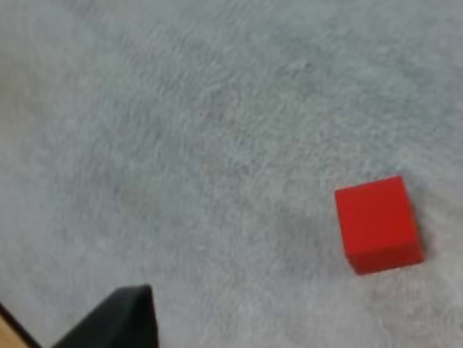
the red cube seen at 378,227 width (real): 38 mm.
